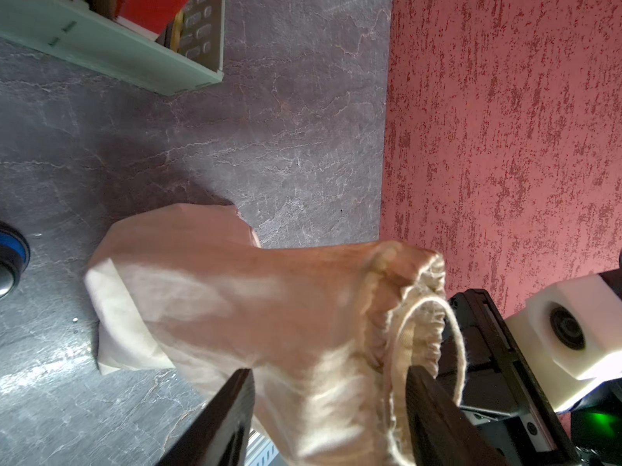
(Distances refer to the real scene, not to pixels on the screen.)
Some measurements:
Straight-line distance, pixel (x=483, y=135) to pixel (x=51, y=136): 699 mm.
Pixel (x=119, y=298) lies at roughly 183 mm from the camera.
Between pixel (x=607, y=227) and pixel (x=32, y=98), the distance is 821 mm.
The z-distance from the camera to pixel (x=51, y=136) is 208 mm.
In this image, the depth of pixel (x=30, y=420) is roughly 222 mm.
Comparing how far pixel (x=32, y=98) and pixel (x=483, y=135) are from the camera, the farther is pixel (x=483, y=135).
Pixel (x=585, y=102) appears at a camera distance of 456 mm.
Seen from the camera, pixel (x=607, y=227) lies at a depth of 468 mm.
